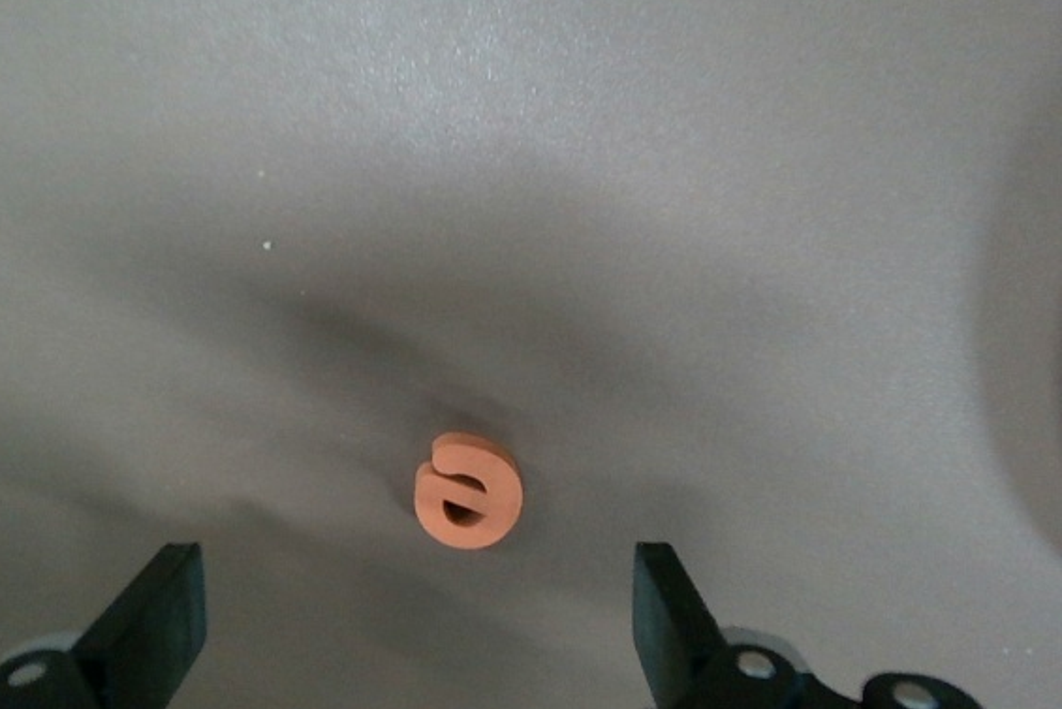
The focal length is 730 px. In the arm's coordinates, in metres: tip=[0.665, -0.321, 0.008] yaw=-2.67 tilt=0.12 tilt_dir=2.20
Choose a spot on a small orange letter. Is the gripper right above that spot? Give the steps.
Small orange letter: pixel (470, 486)
Going straight down, the gripper lands at: (422, 525)
Error right in the picture ≈ 0.012 m
Error up in the picture ≈ 0.013 m
Picture right, in the arm's axes = (cos(yaw), sin(yaw)) = (cos(-2.67), sin(-2.67)) = (-0.891, -0.454)
Picture up, in the arm's axes = (-sin(yaw), cos(yaw)) = (0.454, -0.891)
Move = error right × picture right + error up × picture up = 0.012 × (-0.891, -0.454) + 0.013 × (0.454, -0.891) = (-0.005, -0.017) m
New position = tip + move = (0.665, -0.321) + (-0.005, -0.017) = (0.660, -0.338) m
Distance to move = √((-0.005)² + (-0.017)²) = 0.018 m
Lined up (within 0.02 m)? 0.018 < 0.02, so yes
